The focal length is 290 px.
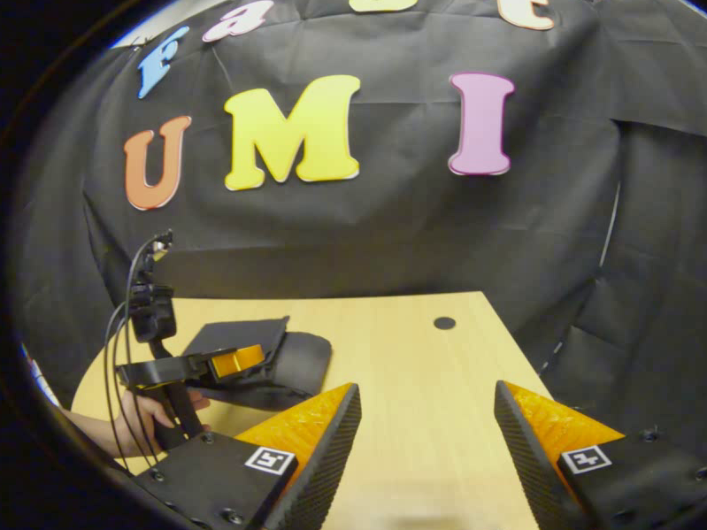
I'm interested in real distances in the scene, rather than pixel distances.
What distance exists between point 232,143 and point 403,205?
0.482m

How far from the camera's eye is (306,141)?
0.596 m

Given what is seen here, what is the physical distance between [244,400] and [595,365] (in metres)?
1.001

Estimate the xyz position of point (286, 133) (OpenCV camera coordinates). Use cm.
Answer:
(-17.9, -34.7, 59.2)

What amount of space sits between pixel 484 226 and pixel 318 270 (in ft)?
1.469

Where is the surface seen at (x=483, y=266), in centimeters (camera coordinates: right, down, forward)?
(34.5, 0.4, 69.6)

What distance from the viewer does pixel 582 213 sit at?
1.819 ft

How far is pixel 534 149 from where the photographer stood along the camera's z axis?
20.75 inches

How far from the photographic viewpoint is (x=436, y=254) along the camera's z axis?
0.696 m

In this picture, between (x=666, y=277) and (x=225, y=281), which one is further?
(x=225, y=281)

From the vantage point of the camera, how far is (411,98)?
1.730 feet

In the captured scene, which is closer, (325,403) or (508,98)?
(325,403)

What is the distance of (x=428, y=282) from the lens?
0.738 meters

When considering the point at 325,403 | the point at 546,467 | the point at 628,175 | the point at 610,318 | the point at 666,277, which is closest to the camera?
the point at 546,467

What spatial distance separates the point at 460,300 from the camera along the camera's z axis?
2.289 ft

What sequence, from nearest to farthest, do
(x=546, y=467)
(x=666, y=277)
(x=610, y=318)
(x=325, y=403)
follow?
(x=546, y=467) < (x=325, y=403) < (x=666, y=277) < (x=610, y=318)

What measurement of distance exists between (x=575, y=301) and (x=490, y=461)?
0.670 meters

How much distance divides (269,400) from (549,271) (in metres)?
0.775

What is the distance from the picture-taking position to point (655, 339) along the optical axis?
0.393m

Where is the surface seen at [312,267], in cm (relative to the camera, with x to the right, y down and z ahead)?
(-10.9, 0.7, 74.3)

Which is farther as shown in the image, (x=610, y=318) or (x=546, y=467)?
(x=610, y=318)

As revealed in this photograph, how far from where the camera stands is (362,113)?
0.556 meters

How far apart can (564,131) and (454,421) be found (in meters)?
0.777
